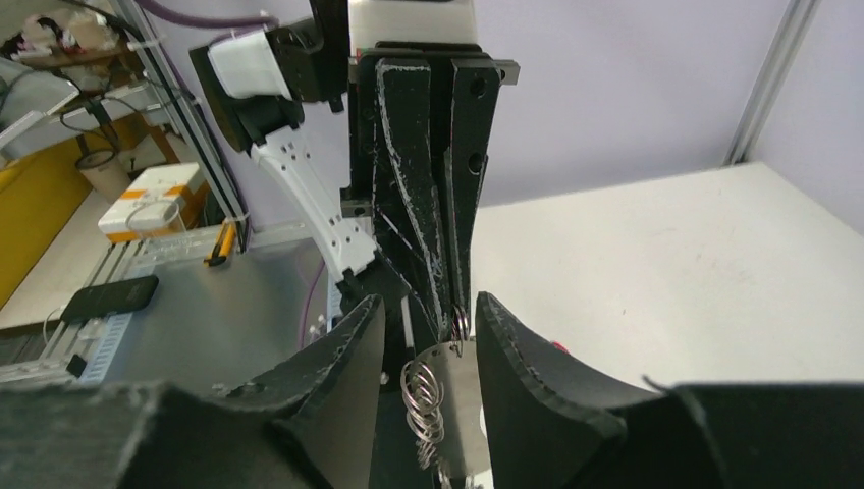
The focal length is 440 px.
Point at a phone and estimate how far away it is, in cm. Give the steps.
Pixel: (124, 295)
Edge pixels: (65, 308), (155, 289)
Span in pixels = sqrt((155 - 65)^2 + (308 - 289)^2) = 92 px
Physical span: about 15.9 cm
Depth = focal length * physical span / span in pixels = 440 * 15.9 / 92 = 76.0 cm
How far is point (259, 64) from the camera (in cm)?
39.1
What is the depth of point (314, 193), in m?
0.549
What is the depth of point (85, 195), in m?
2.504
